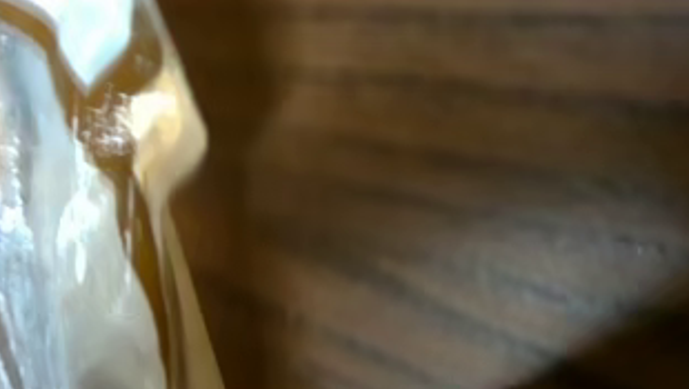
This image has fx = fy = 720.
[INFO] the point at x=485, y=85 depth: 7.5 cm
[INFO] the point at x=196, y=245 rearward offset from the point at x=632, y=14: 4.1 cm
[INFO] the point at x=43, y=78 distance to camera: 9.8 cm
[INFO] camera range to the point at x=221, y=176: 9.9 cm
